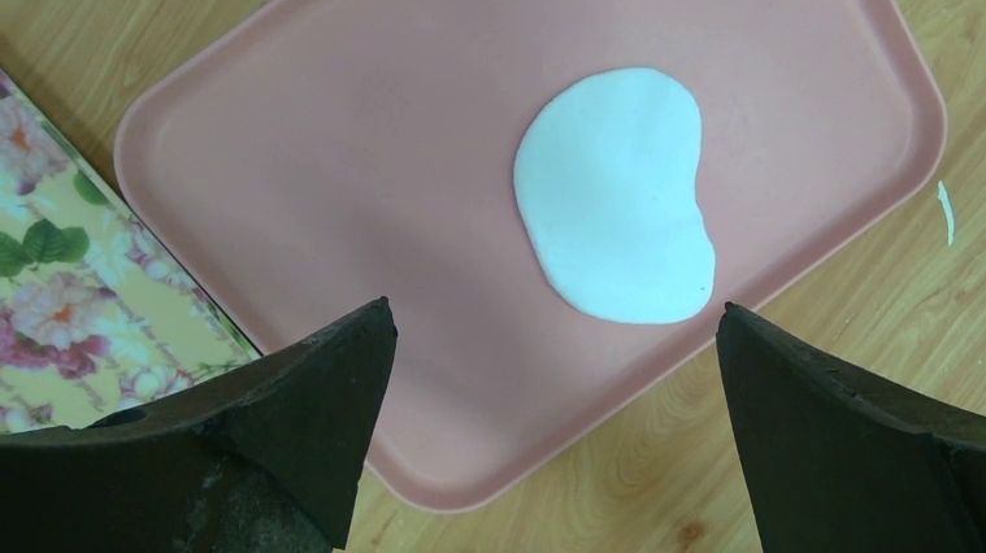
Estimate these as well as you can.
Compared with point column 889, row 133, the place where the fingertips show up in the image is lower.
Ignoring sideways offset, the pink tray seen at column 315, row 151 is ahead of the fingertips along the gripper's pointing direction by 3.7 inches.
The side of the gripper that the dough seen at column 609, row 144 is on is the right.
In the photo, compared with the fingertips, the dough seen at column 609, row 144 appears higher.
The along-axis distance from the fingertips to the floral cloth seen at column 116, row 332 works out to 1.5 inches.
